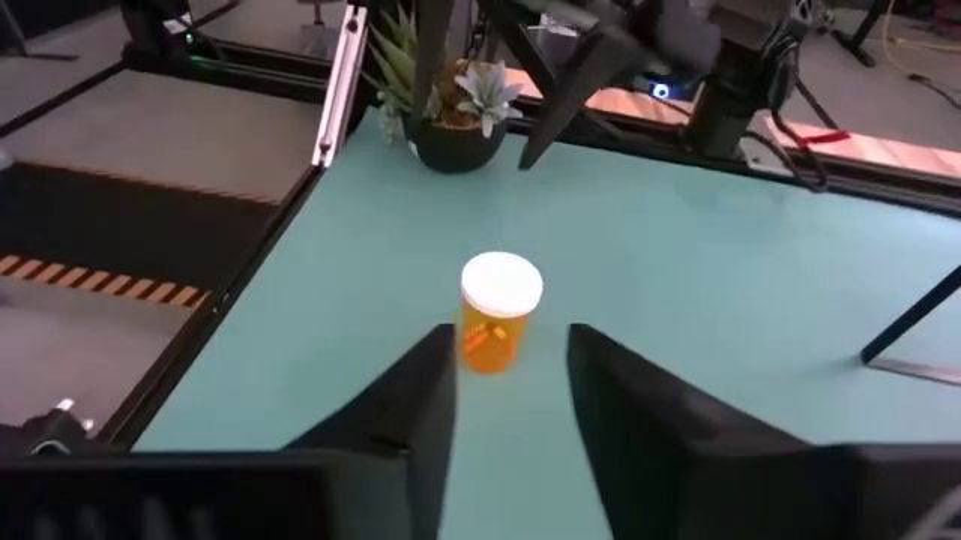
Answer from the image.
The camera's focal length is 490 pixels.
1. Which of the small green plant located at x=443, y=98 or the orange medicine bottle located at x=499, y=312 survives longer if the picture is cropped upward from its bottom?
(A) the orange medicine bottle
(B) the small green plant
(B)
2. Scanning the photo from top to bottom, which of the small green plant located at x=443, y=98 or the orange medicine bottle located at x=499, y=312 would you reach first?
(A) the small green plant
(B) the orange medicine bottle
(A)
